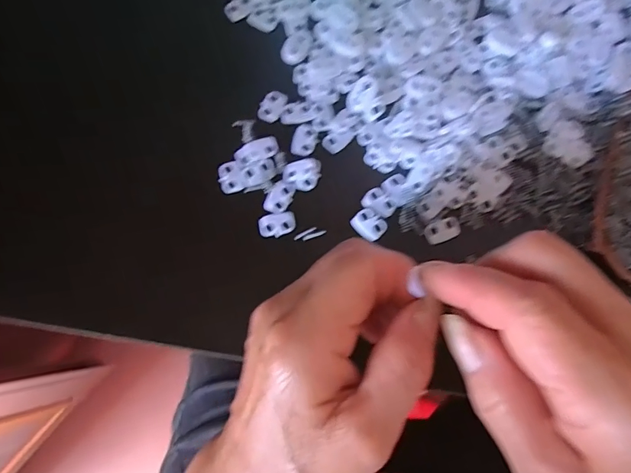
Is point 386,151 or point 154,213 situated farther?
point 154,213

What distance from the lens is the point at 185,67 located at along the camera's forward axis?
56.7cm

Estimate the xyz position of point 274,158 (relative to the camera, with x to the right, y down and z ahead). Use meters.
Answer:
(-0.025, -0.047, 0.261)

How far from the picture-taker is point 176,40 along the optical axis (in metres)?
0.557

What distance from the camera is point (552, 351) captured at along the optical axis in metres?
0.132

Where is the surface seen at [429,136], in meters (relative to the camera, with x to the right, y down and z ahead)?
(0.069, -0.061, 0.262)

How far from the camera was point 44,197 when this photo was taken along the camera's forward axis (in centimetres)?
40.9

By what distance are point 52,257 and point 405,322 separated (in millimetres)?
357

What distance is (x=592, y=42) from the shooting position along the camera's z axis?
0.275 meters

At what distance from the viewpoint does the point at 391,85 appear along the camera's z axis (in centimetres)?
27.2

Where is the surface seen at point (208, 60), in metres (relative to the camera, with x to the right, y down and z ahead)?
(-0.144, -0.237, 0.580)

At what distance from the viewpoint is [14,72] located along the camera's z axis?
1.368 feet

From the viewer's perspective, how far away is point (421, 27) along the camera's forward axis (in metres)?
0.278

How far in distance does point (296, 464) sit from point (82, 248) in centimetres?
36.2

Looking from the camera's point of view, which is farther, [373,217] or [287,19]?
[287,19]

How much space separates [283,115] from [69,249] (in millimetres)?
276

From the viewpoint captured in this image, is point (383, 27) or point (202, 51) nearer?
point (383, 27)

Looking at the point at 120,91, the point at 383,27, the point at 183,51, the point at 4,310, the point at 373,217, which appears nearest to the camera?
the point at 373,217

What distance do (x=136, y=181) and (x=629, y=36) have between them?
47.8 centimetres

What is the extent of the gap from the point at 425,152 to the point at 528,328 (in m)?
0.145

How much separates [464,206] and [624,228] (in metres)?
0.090

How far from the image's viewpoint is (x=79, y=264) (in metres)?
0.420

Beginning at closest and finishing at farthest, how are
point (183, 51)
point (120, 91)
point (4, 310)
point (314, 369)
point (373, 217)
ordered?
point (314, 369) → point (373, 217) → point (4, 310) → point (120, 91) → point (183, 51)
